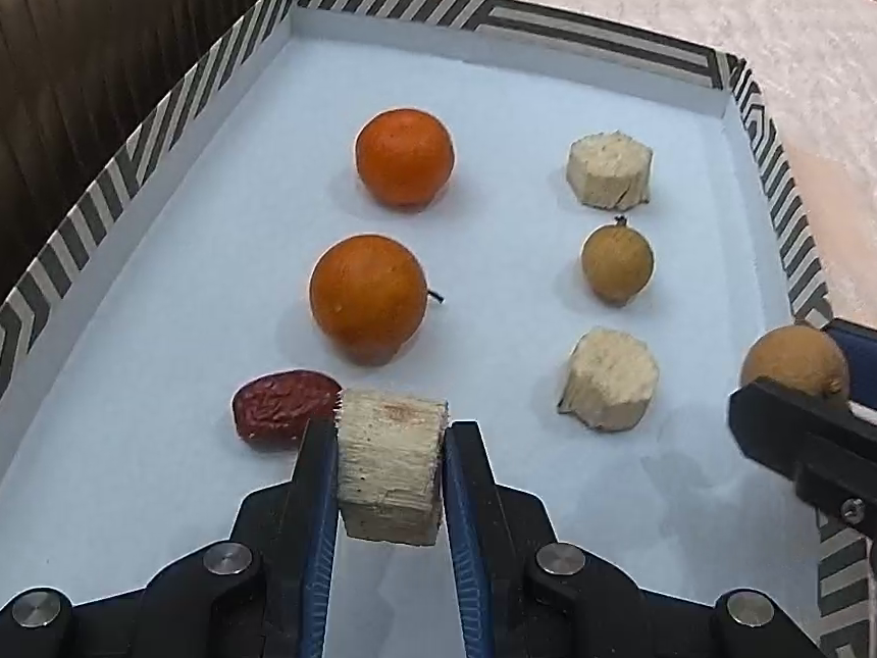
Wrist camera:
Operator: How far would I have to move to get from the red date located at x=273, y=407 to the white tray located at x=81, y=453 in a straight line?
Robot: approximately 5.8 cm
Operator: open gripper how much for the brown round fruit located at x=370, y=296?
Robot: approximately 3.1 cm
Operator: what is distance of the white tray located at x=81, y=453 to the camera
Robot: approximately 15.4 cm
